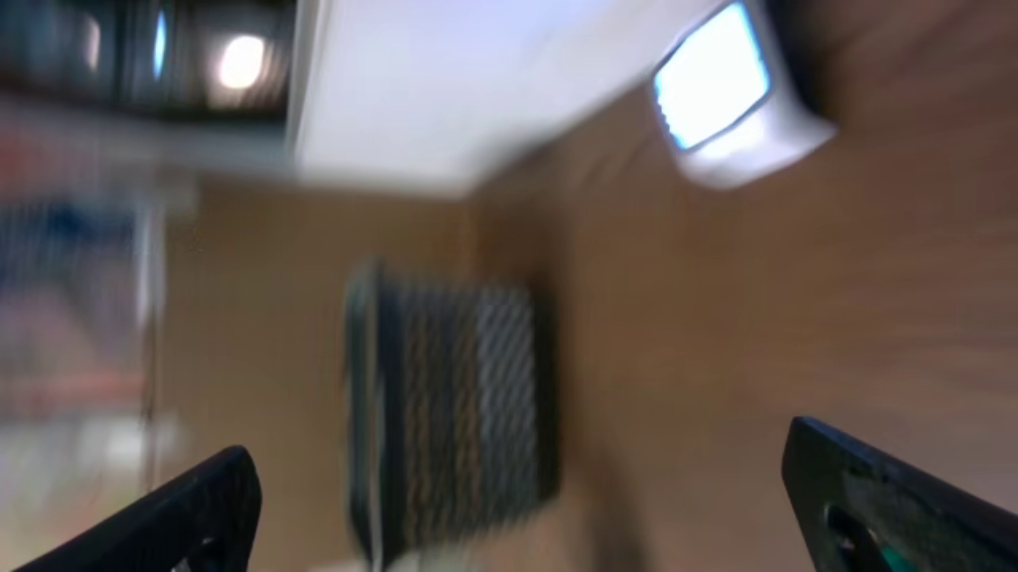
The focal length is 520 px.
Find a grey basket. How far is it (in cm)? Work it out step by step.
Location: (454, 415)
Edge pixels: (449, 281), (455, 540)
Size in the image = √((455 − 449)² + (540 − 281)²) = 259 px
True size ≈ 34.1 cm
Distance from the camera = focal length × true size / size in the image = 520 × 34.1 / 259 = 68.5 cm
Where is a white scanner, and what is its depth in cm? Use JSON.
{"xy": [735, 92], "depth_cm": 38.5}
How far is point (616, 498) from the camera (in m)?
0.635
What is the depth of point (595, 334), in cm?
68.3
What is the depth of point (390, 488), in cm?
63.4
